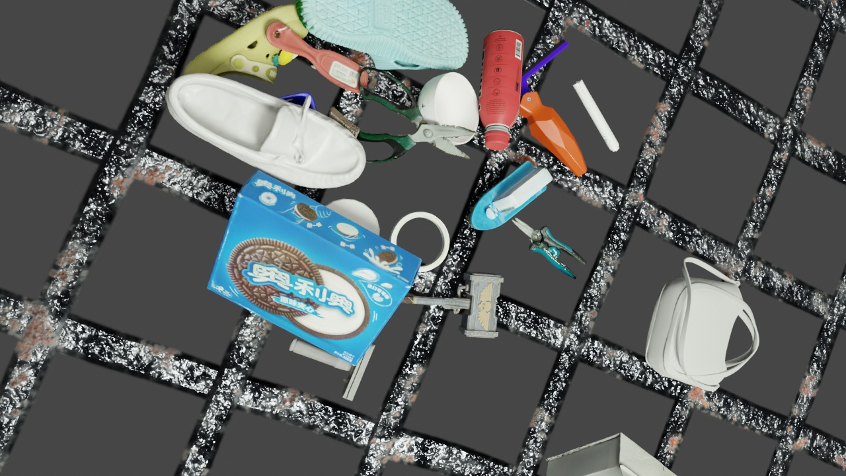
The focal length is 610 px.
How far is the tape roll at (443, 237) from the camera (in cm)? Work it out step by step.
Edges: (402, 217), (444, 261)
Real size across the view ≈ 9.3 cm
Size in the image = √((444 − 402)² + (261 − 217)²) = 61 px
Distance from the camera = focal length × real size / size in the image = 610 × 9.3 / 61 = 93.0 cm
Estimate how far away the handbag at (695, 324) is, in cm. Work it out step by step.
Edges: (727, 276), (675, 380)
Real size across the view ≈ 20.0 cm
Size in the image = √((727 − 675)² + (380 − 276)²) = 116 px
Distance from the camera = focal length × real size / size in the image = 610 × 20.0 / 116 = 105.2 cm
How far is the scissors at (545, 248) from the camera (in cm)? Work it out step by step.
Edges: (517, 217), (583, 263)
Real size across the view ≈ 13.1 cm
Size in the image = √((583 − 517)² + (263 − 217)²) = 80 px
Distance from the camera = focal length × real size / size in the image = 610 × 13.1 / 80 = 99.9 cm
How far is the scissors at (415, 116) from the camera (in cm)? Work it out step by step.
Edges: (357, 133), (475, 133)
Real size across the view ≈ 16.6 cm
Size in the image = 475 − 357 = 118 px
Distance from the camera = focal length × real size / size in the image = 610 × 16.6 / 118 = 85.8 cm
